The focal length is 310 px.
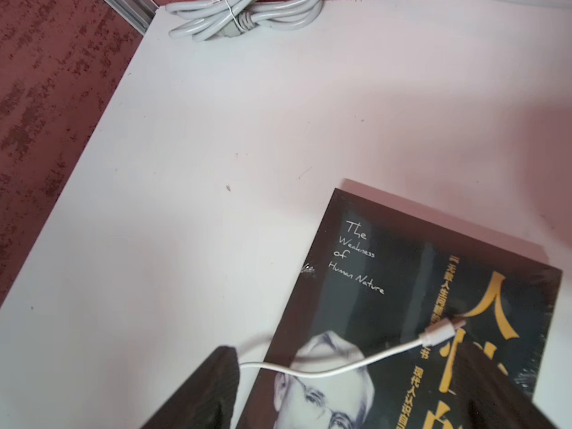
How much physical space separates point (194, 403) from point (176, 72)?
373 mm

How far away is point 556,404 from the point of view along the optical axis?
146 millimetres

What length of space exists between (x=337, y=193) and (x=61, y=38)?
0.412 metres

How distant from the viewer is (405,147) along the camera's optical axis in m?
0.220

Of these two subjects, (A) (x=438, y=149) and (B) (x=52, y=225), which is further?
(B) (x=52, y=225)

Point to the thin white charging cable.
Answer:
(335, 367)

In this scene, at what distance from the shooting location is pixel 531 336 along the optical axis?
0.482 feet

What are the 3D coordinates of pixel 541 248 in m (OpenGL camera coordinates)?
(0.153, -0.020, -0.162)

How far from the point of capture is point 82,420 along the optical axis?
0.295 meters

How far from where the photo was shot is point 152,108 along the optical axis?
37.5 centimetres

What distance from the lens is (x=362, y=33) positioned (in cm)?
26.5

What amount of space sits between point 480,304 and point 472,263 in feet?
0.070

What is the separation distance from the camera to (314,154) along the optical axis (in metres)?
0.256

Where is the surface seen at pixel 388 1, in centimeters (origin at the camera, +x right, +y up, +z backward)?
(9.5, 18.4, -26.1)

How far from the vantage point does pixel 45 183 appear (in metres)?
0.448

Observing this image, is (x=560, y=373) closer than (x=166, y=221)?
Yes

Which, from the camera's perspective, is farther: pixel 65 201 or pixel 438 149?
pixel 65 201

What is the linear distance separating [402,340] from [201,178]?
0.221 meters

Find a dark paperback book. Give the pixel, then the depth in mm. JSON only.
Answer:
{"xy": [406, 394], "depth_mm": 171}
